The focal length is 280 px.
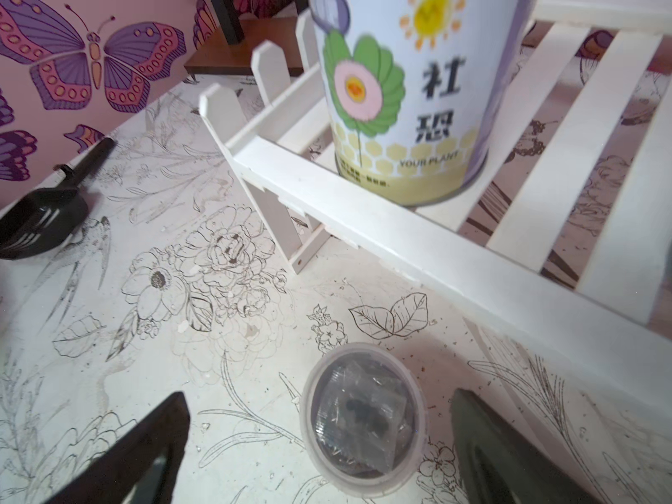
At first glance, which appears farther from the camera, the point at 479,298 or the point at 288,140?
the point at 288,140

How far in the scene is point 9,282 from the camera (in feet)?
1.09

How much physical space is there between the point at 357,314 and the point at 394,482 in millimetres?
120

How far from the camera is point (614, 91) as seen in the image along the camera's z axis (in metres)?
0.15

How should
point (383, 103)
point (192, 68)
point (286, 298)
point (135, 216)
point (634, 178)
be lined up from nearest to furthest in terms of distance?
point (383, 103)
point (634, 178)
point (286, 298)
point (135, 216)
point (192, 68)

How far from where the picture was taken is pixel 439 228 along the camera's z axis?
113 millimetres

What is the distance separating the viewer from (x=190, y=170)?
0.38m

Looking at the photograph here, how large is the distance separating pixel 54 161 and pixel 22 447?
0.46 meters

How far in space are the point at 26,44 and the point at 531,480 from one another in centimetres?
68.7

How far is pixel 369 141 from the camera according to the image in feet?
0.36

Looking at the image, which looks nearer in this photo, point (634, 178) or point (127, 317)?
point (634, 178)

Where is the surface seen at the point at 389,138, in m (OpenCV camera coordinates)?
(0.019, -0.039, 0.104)

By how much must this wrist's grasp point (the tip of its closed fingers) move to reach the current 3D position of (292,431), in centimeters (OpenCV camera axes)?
(-2.9, 7.6, 11.7)

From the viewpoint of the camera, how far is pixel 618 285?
10.2 centimetres

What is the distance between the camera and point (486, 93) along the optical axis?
0.09m

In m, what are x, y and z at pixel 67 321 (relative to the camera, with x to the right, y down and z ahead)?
(-0.292, 0.070, 0.291)

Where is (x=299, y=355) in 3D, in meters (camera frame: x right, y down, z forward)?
(-0.032, 0.081, 0.238)

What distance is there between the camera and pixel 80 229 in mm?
358

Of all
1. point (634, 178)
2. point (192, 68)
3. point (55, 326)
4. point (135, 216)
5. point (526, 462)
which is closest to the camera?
point (526, 462)

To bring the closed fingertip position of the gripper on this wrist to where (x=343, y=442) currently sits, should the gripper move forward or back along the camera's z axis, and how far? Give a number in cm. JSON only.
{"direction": "forward", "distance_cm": 5.8}

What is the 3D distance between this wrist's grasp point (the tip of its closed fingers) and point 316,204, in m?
0.08

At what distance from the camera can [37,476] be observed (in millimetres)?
222

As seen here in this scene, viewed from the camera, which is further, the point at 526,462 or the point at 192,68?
the point at 192,68

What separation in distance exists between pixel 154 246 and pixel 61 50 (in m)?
0.38

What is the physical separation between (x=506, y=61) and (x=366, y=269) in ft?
0.64

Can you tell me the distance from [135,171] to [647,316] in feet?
1.69

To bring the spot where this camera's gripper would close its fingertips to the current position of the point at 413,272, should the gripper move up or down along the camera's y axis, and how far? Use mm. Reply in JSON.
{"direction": "up", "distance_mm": 42}
